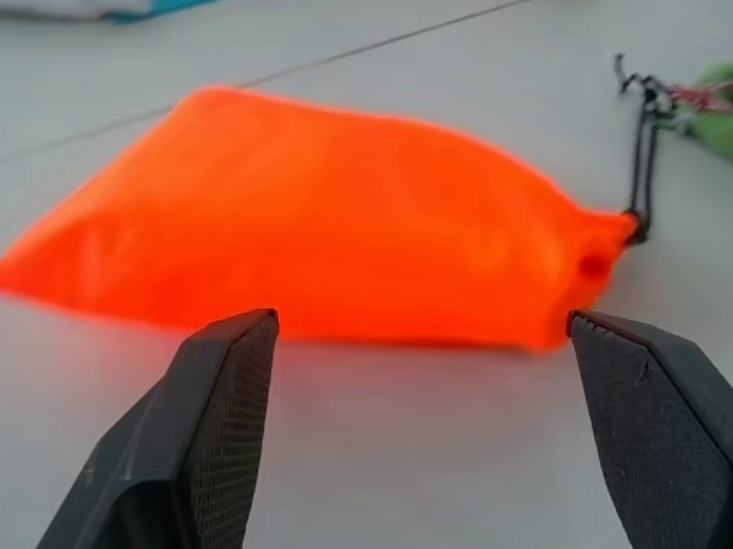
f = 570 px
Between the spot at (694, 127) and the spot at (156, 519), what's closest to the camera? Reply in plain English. Measured from the camera, the closer of the spot at (694, 127) and the spot at (156, 519) is the spot at (156, 519).
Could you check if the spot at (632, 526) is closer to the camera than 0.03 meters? No
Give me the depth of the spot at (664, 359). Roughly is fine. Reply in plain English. Seen from the camera, the spot at (664, 359) lies at a depth of 0.07 meters.
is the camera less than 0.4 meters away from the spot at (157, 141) Yes
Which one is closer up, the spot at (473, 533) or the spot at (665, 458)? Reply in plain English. Between the spot at (473, 533) and the spot at (665, 458), the one closer to the camera is the spot at (665, 458).
